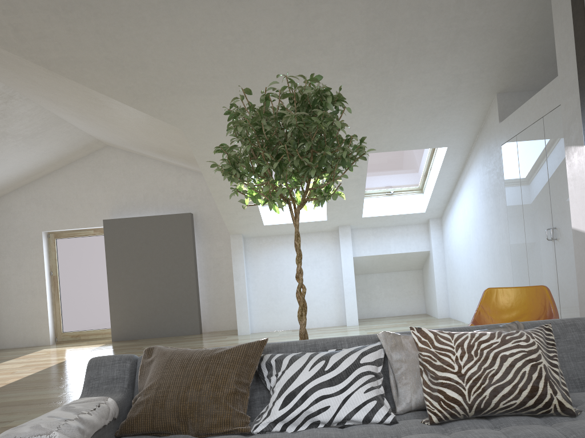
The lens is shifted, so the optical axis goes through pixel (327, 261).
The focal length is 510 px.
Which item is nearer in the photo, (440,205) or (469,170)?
(469,170)

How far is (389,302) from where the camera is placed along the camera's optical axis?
9645mm

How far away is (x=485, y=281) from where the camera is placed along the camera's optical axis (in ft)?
22.1

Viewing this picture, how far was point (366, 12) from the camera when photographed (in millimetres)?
4631

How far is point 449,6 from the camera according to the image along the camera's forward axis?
4.65 m

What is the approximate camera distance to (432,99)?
19.1 ft

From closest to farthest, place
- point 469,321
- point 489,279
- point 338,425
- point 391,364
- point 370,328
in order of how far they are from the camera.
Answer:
point 338,425 → point 391,364 → point 489,279 → point 469,321 → point 370,328

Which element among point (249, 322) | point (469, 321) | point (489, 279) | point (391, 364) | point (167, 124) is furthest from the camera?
point (249, 322)

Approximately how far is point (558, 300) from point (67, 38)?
5123mm

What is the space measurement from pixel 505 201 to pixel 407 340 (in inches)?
166

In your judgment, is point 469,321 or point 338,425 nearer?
point 338,425

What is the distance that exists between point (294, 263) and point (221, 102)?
12.2 ft

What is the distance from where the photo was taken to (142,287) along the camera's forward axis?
9273 millimetres

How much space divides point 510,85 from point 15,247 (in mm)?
9003

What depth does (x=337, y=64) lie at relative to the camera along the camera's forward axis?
205 inches

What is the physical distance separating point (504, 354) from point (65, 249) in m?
9.79

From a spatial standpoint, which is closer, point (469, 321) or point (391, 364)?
point (391, 364)

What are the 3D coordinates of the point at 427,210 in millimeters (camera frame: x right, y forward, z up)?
(1646, 8394, 834)

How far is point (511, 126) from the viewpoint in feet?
17.9

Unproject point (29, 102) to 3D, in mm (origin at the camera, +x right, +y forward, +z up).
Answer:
(-4175, 7099, 2225)

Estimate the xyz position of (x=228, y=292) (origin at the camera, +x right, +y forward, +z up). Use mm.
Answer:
(-1884, 9611, -594)

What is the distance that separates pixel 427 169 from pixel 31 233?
7.40 metres

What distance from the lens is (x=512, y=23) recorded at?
16.0 feet
